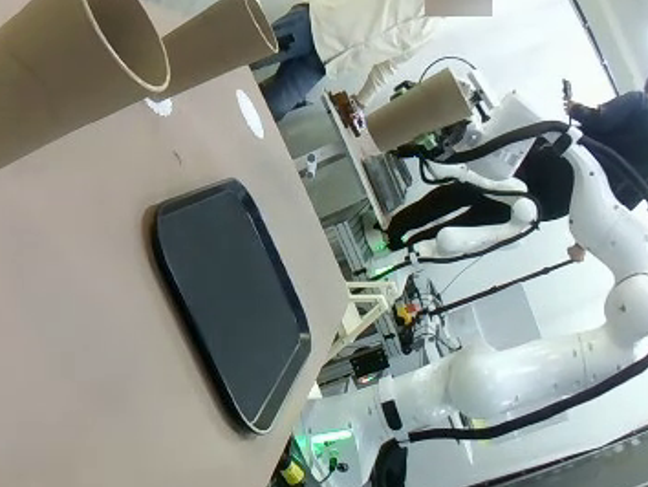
Input: whats closer to the camera the spot at pixel (293, 475) or the spot at pixel (341, 130)
Output: spot at pixel (293, 475)
Input: Looking at this photo, what's the depth of the spot at pixel (220, 15) in m? Leave out the unit.
Output: 0.70
Input: For this image, determine the depth of the spot at pixel (242, 220). Answer in m. Leave out the unit.
Output: 0.89
Input: The spot at pixel (443, 187) — depth in m? Leave out the unit.
Output: 2.70
Input: If you measured straight from the spot at pixel (572, 273) to the spot at pixel (242, 220) with a ruler, what would you get in m? Leave out the unit.
Output: 2.97
Input: What's the z-distance of the spot at pixel (539, 185) from the camera in m? Leave out the unit.
Output: 2.52
Input: Can you tell how far the spot at pixel (572, 273) is from the camera in m? Leave out the unit.
Output: 3.46
